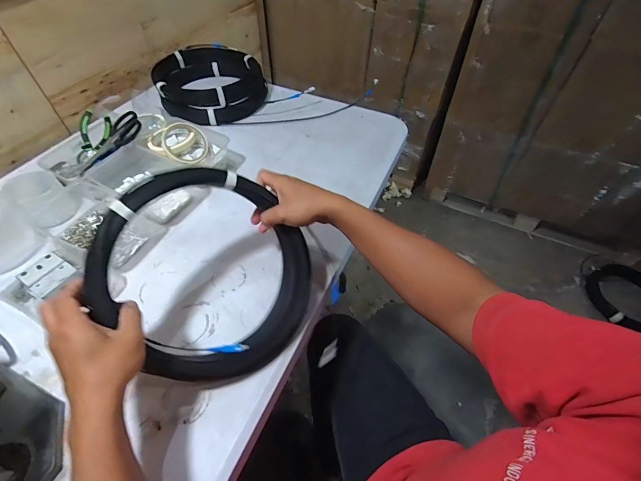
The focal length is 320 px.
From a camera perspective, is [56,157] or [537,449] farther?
[56,157]

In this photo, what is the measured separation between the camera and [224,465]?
38.3 cm

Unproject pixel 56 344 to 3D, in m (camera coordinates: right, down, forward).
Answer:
(-0.269, 0.106, 0.325)

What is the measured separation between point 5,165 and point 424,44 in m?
1.343

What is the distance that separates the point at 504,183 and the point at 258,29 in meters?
1.304

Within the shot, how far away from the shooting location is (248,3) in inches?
53.25

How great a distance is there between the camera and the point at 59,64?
821 mm

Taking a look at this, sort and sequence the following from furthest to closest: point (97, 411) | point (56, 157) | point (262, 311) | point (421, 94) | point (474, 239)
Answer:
1. point (474, 239)
2. point (421, 94)
3. point (56, 157)
4. point (262, 311)
5. point (97, 411)

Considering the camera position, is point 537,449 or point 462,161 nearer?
point 537,449

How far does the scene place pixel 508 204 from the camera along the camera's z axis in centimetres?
150.7

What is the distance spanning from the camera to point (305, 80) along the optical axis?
1.562 metres

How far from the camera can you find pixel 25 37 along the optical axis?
0.743 m

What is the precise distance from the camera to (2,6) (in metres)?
0.691

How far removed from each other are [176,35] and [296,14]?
528 millimetres

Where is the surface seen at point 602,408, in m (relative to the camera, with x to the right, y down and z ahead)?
(0.193, 0.115, 0.219)

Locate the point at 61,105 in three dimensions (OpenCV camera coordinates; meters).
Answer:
(-0.696, -0.364, 0.859)

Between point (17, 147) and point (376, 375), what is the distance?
1.016 meters

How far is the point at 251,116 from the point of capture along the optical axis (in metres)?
0.851

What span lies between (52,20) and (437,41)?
1148mm

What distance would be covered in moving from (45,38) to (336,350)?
999mm

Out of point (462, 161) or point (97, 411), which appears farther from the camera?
point (462, 161)

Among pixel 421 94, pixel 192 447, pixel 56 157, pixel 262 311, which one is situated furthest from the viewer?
pixel 421 94

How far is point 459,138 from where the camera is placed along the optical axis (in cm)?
137.1
